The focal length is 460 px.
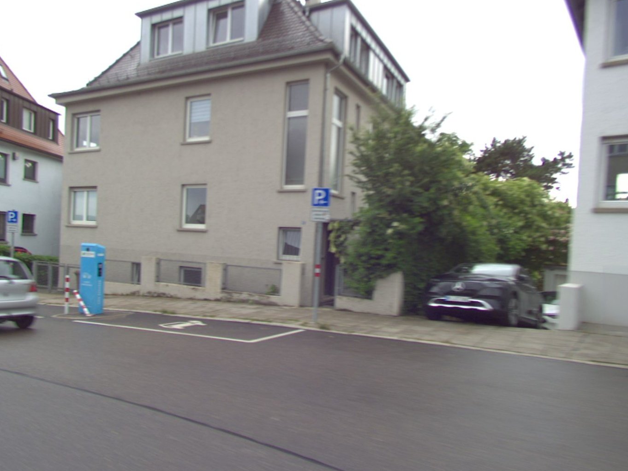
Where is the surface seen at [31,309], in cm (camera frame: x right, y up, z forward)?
(-513, -130, 790)

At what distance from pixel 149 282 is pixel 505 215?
43.1 ft

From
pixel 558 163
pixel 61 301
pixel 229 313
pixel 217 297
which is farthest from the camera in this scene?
pixel 558 163

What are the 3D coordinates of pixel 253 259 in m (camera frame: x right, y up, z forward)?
(-1.95, -0.75, 14.62)

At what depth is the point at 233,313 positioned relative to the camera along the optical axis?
453 inches

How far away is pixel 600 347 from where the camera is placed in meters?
8.21

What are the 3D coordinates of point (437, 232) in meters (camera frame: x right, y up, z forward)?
(3.28, 0.07, 12.72)

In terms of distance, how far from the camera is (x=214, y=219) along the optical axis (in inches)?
603

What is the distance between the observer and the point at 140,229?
661 inches

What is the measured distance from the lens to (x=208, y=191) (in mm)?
17535

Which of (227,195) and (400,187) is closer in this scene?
(400,187)

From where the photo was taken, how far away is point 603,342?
8.54m

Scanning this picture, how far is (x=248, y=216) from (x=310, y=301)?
3.41 metres

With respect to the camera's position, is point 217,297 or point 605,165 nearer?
point 605,165

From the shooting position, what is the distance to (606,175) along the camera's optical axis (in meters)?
10.4

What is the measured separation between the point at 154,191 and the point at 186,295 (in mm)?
4371

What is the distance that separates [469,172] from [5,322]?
467 inches

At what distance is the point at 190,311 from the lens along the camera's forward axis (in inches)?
478

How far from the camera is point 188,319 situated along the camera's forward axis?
11009mm

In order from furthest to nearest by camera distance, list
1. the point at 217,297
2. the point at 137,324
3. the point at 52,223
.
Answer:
1. the point at 52,223
2. the point at 217,297
3. the point at 137,324

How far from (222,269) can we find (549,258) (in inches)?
496

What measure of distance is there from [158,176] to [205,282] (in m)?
4.57

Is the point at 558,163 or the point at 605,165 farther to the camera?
the point at 558,163
